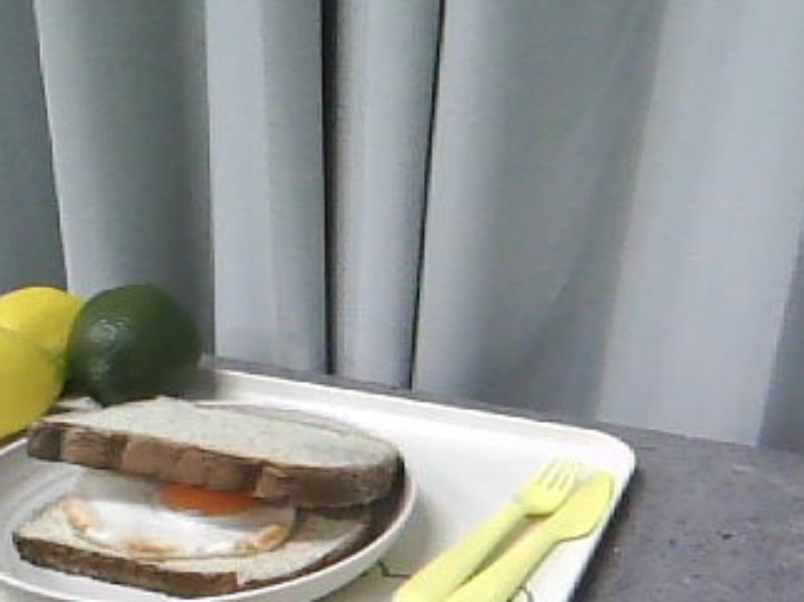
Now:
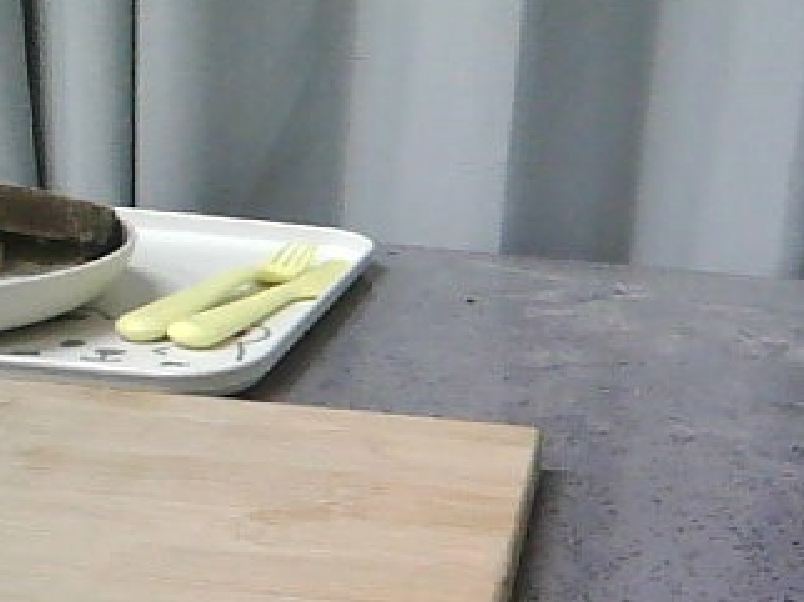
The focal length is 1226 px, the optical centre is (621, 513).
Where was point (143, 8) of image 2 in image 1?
[434, 201]
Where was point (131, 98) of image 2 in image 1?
[416, 278]
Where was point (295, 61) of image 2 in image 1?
[573, 240]
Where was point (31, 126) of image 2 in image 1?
[324, 296]
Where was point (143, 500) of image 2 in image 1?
out of view
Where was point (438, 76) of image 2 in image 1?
[711, 267]
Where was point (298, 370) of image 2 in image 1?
out of view
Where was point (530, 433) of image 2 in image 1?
out of view
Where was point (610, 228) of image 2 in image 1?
out of view
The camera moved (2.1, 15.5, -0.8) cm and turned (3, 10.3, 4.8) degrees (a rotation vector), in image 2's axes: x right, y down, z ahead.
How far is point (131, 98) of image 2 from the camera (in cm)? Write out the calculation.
Match in image 1: (416, 278)
Lens distortion: small
Corrected for the turn = (416, 278) rotated by (-3, -10.3, -4.8) degrees = (165, 362)
Shift in y = 362 - 98 = 264 px
Pixels from centre = 362 - 513 = -151 px
Depth = (focal length * move down - pixels from centre * move ahead) / shift = (1226 * 15.5 - (-151) * (-0.8)) / 264 = (19003 - 120.8) / 264 = 18882.2 / 264 = 71.5 cm
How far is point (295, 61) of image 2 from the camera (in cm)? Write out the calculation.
Match in image 1: (573, 240)
Lens distortion: small
Corrected for the turn = (573, 240) rotated by (-3, -10.3, -4.8) degrees = (330, 315)
Shift in y = 315 - 61 = 254 px
Pixels from centre = 315 - 513 = -198 px
Depth = (focal length * move down - pixels from centre * move ahead) / shift = (1226 * 15.5 - (-198) * (-0.8)) / 254 = (19003 - 158.4) / 254 = 18844.6 / 254 = 74.2 cm
